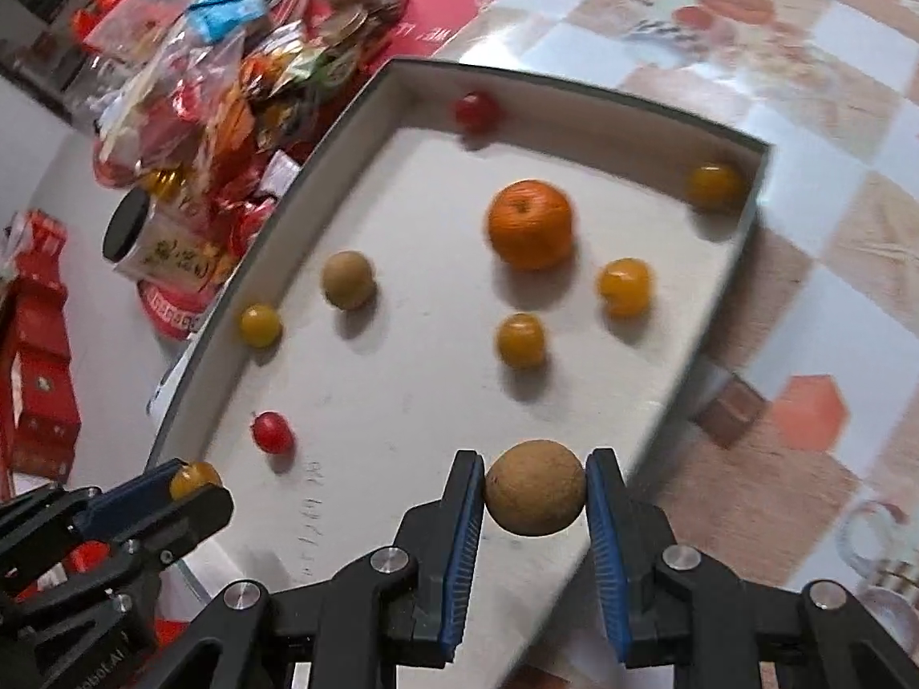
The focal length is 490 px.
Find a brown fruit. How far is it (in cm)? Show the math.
Pixel: (536, 491)
Edges: (531, 440), (538, 535)
Size in pixels = sqrt((538 - 531)**2 + (535 - 440)**2) = 95 px
Real size ~ 2.2 cm
Depth = focal length * real size / size in pixels = 490 * 2.2 / 95 = 11.3 cm
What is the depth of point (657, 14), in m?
0.241
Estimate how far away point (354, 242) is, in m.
0.241
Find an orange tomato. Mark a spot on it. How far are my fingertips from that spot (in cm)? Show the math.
Where the fingertips would meet: at (535, 478), depth ~ 12.9 cm
Orange tomato: at (519, 342), depth ~ 17.9 cm
Ahead = object depth - fingertip depth = 17.9 - 12.9 = 5.0 cm
Right of the fingertips ~ -0.6 cm
Down from the fingertips ~ -3.6 cm
Distance = sqrt(ahead**2 + right**2 + down**2) = sqrt(5.0**2 + (-0.6)**2 + (-3.6)**2) = 6.2 cm
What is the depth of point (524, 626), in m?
0.166
